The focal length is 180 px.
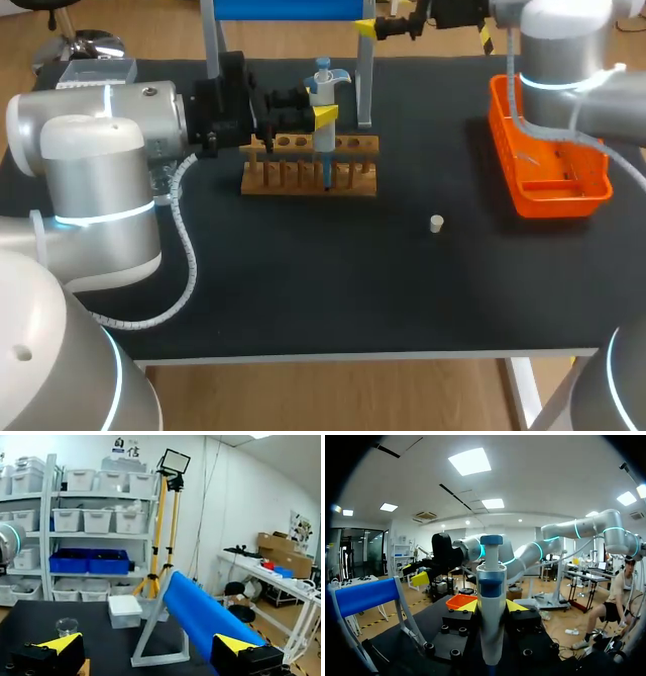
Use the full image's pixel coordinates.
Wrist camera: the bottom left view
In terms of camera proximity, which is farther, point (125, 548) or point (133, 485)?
point (125, 548)

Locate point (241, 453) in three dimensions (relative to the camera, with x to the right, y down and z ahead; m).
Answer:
(1.472, -1.856, 2.643)

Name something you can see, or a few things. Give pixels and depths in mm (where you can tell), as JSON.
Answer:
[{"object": "blue bar", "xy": [202, 621], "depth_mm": 237}, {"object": "small glass beaker", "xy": [66, 626]}]

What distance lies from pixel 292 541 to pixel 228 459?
2.151 meters

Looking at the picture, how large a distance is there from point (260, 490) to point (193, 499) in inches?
60.77

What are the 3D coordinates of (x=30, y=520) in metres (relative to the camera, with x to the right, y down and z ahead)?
(-1.349, -0.406, 1.516)

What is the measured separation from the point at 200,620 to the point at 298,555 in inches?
127.67

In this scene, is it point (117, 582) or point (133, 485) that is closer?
point (133, 485)

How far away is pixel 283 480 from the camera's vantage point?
3064mm

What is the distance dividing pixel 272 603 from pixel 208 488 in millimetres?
2275

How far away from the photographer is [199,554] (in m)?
2.740

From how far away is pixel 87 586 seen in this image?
2.035 meters

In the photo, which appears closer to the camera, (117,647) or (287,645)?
(117,647)

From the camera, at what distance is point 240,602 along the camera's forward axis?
2.095 metres

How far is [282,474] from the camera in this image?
3028 mm

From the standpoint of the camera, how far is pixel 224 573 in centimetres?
289.3

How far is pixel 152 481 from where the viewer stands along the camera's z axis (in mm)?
1782

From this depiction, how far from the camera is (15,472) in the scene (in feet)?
4.342
